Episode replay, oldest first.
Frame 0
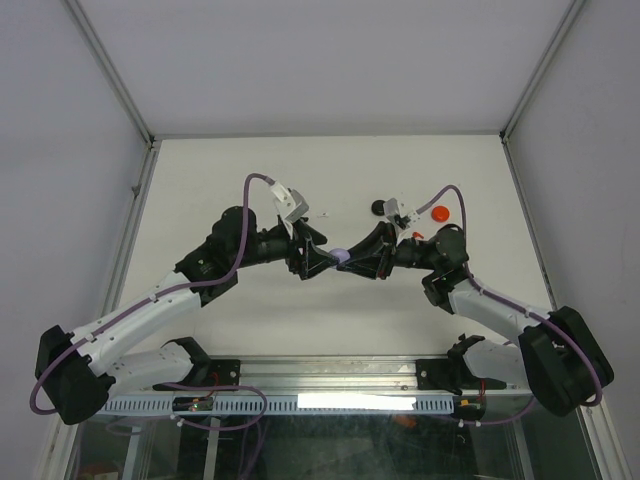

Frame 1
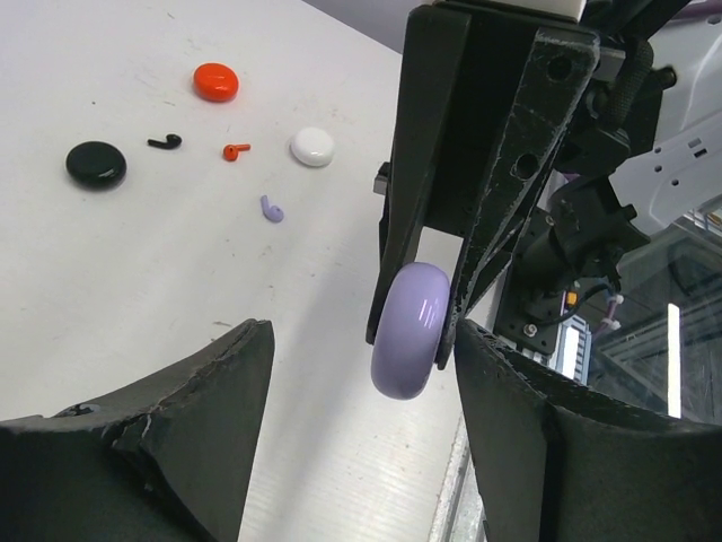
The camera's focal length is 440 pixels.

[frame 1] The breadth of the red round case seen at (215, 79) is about 49 millimetres.
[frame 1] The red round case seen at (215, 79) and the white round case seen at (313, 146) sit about 132 millimetres from each other.
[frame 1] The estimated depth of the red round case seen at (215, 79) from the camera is 490 millimetres.
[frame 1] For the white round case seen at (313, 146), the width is 51 millimetres.
